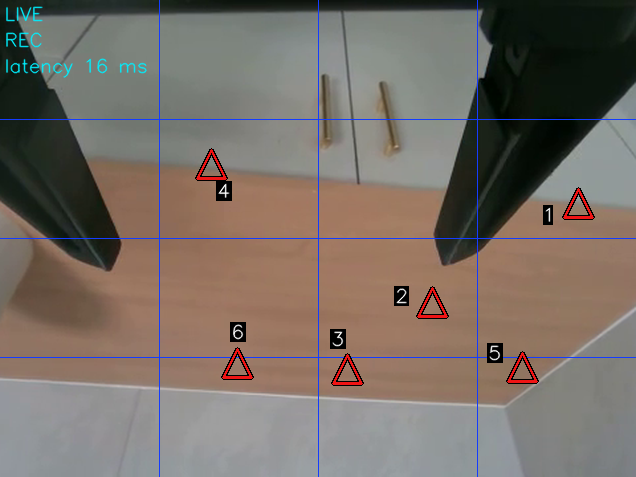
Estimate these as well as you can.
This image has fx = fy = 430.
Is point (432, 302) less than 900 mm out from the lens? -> Yes.
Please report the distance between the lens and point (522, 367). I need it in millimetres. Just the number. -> 792
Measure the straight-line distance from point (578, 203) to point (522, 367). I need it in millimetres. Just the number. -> 420
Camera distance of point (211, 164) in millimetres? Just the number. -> 471
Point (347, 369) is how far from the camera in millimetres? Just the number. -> 801
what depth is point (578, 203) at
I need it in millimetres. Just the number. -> 483
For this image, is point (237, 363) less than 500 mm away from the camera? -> No.
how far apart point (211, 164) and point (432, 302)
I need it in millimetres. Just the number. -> 360
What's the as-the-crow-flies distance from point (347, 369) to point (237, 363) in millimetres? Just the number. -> 202
